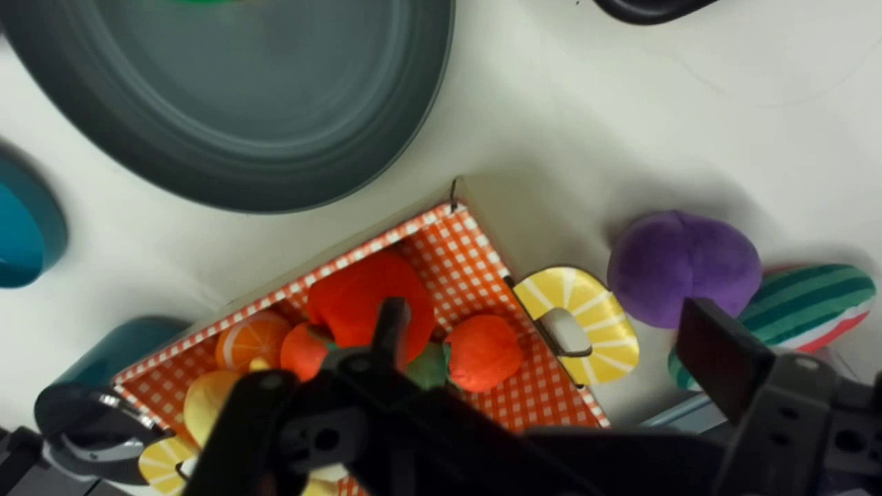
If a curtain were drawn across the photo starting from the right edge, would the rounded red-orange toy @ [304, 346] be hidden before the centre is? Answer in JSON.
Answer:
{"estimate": "no"}
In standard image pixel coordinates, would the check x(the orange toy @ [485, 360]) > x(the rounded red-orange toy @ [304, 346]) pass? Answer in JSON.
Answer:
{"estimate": "yes"}
